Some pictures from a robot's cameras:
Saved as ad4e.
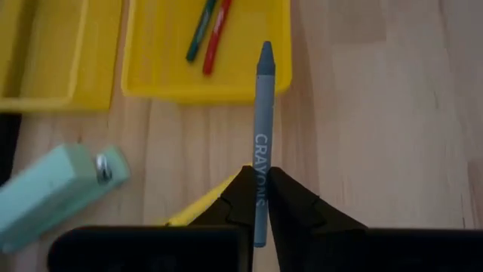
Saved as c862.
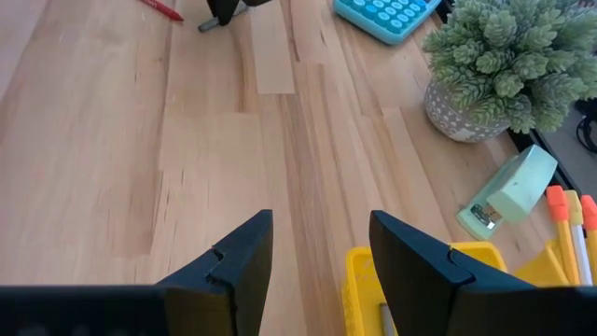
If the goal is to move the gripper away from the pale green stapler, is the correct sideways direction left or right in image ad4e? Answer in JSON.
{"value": "right"}
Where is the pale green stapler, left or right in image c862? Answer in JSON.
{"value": "right"}
